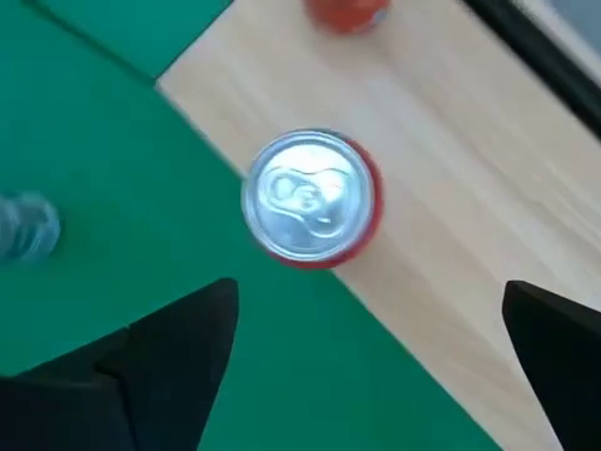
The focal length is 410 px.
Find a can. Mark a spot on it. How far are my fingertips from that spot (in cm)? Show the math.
Where the fingertips would meet: at (377, 297), depth ≈ 10.9 cm
Can: at (312, 192), depth ≈ 13.3 cm
Ahead = object depth - fingertip depth = 13.3 - 10.9 = 2.4 cm
Right of the fingertips ≈ -1.9 cm
Down from the fingertips ≈ -3.0 cm
Distance = √(ahead² + right² + down²) = √(2.4² + (-1.9)² + (-3.0)²) = 4.3 cm
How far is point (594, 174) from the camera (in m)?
0.275
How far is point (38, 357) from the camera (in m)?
0.353
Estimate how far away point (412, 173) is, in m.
0.285
